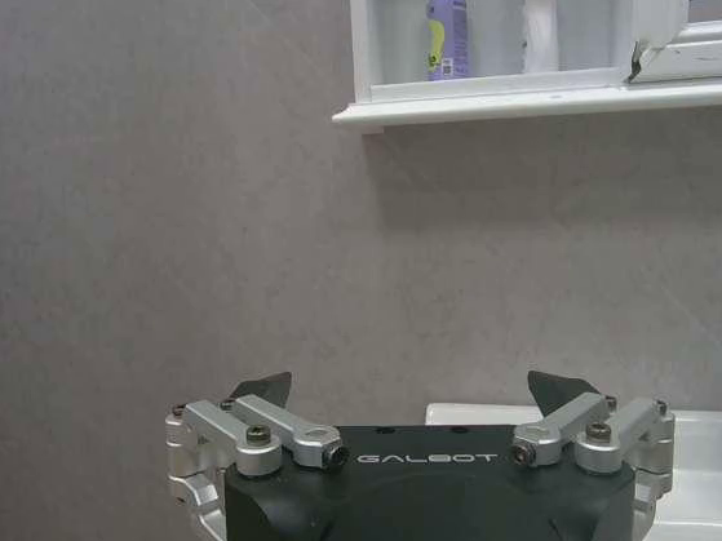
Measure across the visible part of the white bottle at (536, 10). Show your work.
Real span ≈ 3.3 cm
Endpoints: (523, 11), (555, 10)
Span in the image = √((555 − 523)² + (11 − 10)²) = 32 px
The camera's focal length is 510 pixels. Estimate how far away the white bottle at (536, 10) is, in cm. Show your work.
Distance from the camera = focal length × real span ÷ span in the image = 510 × 3.3 ÷ 32 = 52.6 cm
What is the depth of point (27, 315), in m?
0.817
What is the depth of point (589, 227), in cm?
62.7
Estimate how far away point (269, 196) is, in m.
0.701
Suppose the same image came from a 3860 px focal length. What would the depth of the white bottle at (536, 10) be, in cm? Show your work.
Distance from the camera = focal length × real span ÷ span in the image = 3860 × 3.3 ÷ 32 = 398.1 cm
